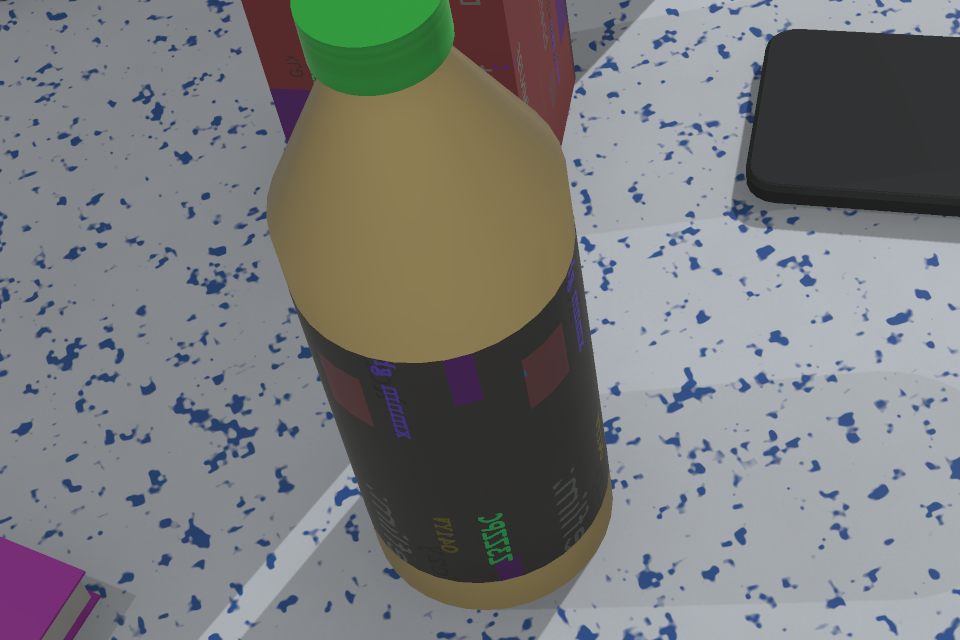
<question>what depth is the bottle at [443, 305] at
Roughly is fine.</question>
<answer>37 centimetres</answer>
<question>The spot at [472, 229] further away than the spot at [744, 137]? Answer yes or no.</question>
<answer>no</answer>
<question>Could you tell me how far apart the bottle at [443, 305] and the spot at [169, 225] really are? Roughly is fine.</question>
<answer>22 centimetres</answer>
